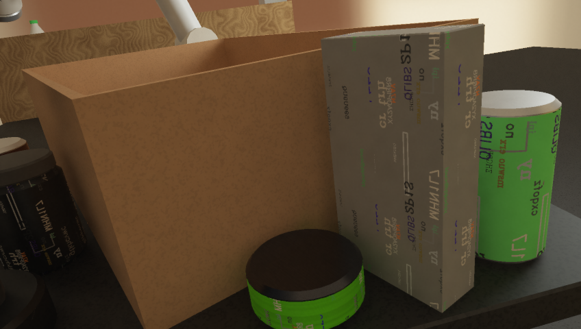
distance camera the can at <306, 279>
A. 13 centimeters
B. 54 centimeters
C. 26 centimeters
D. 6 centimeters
C
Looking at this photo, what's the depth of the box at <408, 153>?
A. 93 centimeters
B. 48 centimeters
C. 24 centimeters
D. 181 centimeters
C
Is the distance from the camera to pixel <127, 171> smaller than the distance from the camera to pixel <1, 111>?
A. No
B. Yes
B
